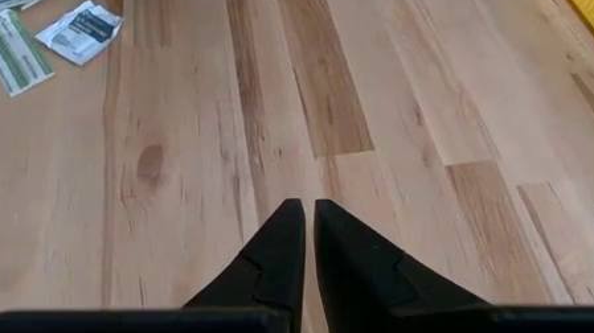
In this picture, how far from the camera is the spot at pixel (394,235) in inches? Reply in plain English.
In camera coordinates, the spot at pixel (394,235) has a depth of 10.7 inches.

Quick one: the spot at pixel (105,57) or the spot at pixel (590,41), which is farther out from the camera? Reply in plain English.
Looking at the spot at pixel (590,41) and the spot at pixel (105,57), the one further back is the spot at pixel (590,41).

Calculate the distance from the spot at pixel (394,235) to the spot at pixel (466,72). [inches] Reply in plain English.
A straight line from the spot at pixel (394,235) to the spot at pixel (466,72) would be 6.2 inches long.

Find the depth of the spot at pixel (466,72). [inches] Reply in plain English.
From where the picture was taken, the spot at pixel (466,72) is about 13.6 inches away.

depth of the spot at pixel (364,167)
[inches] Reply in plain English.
The camera sees the spot at pixel (364,167) at a depth of 11.6 inches.

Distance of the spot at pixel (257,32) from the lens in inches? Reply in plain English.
Seen from the camera, the spot at pixel (257,32) lies at a depth of 13.6 inches.

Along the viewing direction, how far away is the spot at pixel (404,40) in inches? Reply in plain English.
From the lens, the spot at pixel (404,40) is about 14.0 inches away.

